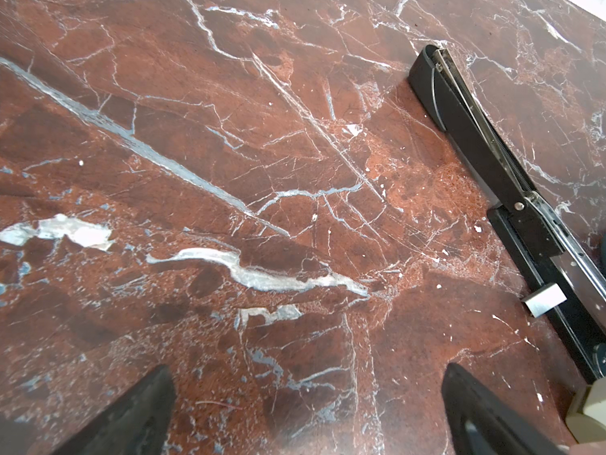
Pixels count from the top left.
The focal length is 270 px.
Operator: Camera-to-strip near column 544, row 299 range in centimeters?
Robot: 20.1 cm
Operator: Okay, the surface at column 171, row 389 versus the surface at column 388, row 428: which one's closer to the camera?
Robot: the surface at column 171, row 389
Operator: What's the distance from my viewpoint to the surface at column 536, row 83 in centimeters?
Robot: 31.5 cm
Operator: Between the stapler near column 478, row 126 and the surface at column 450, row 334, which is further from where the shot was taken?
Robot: the stapler near column 478, row 126
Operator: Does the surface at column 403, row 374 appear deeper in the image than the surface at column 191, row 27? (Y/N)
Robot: N
